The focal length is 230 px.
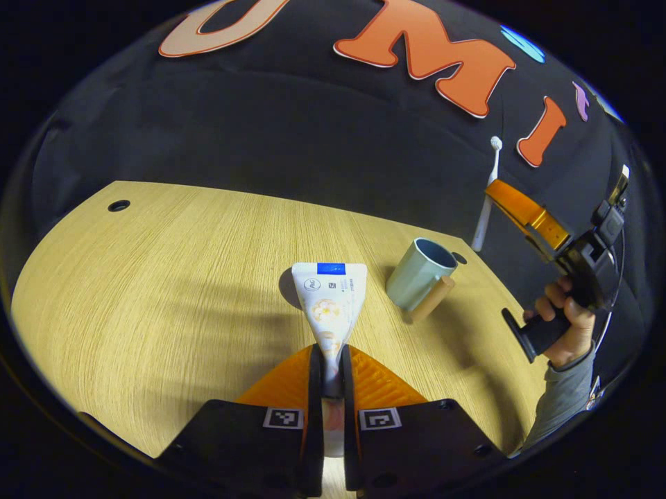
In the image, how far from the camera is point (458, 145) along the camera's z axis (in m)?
0.491

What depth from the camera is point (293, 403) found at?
0.067 metres

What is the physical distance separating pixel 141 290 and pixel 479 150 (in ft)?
2.898

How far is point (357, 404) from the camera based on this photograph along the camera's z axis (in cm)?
6.7

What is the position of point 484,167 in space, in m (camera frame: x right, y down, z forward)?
(0.472, -0.295, 0.530)

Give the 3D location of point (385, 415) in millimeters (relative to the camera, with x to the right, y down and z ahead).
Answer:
(18, 65, 55)

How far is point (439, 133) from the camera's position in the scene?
0.474 meters

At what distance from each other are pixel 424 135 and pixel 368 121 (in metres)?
0.157

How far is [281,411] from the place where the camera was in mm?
57

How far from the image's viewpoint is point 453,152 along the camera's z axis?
0.511 metres

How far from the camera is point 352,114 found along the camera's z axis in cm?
45.5

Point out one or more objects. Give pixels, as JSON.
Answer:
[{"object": "wooden desktop", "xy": [164, 291]}, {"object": "toothpaste", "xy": [330, 294]}, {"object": "white toothbrush", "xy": [487, 202]}, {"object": "pale green cup", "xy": [420, 274]}]

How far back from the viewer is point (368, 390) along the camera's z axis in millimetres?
78
